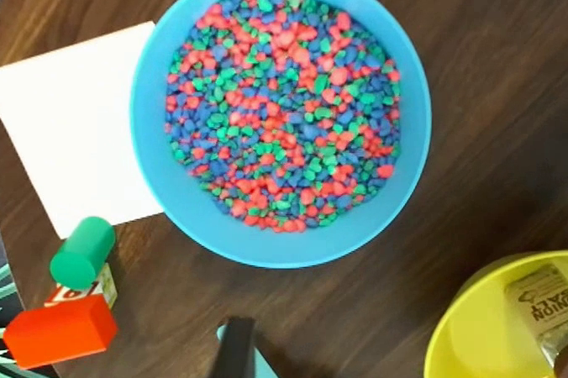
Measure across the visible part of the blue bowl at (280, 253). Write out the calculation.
Actual size ≈ 17.6 cm
Edges: (129, 120), (430, 120)
Apparent size = 430 - 129 = 301 px
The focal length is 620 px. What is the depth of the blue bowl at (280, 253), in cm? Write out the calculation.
Distance = focal length * actual size / apparent size = 620 * 17.6 / 301 = 36.3 cm
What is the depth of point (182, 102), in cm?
37.9
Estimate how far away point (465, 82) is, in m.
0.412
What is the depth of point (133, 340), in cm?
49.6
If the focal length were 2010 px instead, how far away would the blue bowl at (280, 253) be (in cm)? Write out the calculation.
Distance = focal length * actual size / apparent size = 2010 * 17.6 / 301 = 117.5 cm
